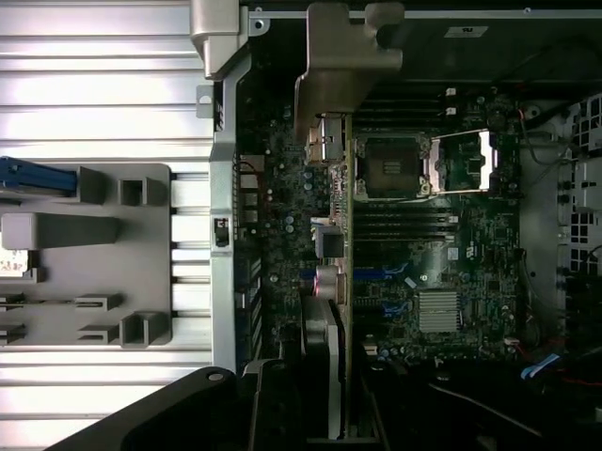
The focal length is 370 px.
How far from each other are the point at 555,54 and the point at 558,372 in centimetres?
29.8

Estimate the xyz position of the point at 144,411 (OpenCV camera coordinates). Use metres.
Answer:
(-0.035, 0.041, 0.083)

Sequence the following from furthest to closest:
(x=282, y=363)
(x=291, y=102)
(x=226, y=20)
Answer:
1. (x=291, y=102)
2. (x=226, y=20)
3. (x=282, y=363)

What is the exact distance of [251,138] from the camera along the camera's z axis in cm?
40.4

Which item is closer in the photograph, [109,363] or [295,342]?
[295,342]

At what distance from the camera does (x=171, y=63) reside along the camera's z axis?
1.388 feet

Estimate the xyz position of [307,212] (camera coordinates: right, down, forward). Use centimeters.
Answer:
(0.8, -1.9, 40.7)

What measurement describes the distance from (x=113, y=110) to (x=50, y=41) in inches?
4.21

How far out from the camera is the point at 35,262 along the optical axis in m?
0.41

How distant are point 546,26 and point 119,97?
1.384 ft

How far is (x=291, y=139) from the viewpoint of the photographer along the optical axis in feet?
1.33

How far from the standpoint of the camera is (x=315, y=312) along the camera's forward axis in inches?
5.39

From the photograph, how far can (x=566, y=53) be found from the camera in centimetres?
32.8

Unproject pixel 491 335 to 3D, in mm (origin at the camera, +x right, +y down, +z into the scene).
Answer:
(214, 119, 411)

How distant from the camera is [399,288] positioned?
0.41 meters

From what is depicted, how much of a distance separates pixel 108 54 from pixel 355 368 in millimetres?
458

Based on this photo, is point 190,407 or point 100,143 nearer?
point 190,407

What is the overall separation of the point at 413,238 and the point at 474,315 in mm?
111

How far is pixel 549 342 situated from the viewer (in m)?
0.41

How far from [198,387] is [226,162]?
0.19m

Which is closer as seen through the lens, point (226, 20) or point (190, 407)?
point (190, 407)

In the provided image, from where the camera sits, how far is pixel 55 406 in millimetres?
428

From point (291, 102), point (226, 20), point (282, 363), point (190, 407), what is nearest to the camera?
point (190, 407)
